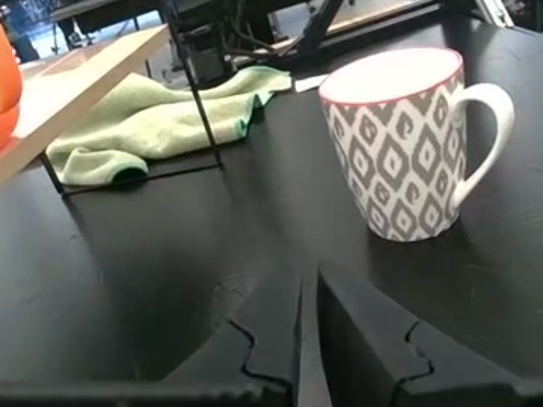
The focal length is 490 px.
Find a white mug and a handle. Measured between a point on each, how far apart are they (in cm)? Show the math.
White mug: at (395, 97), depth ≈ 26.1 cm
Handle: at (486, 94), depth ≈ 25.9 cm
Offset across the image ≈ 4.8 cm
Depth offset = 26.1 − 25.9 = 0.2 cm
Straight-line distance = √(offset across the image² + depth offset²) = √(4.8² + 0.2²) = 4.8 cm
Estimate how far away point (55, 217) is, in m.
0.53
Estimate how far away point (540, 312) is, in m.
0.25
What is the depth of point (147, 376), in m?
0.29
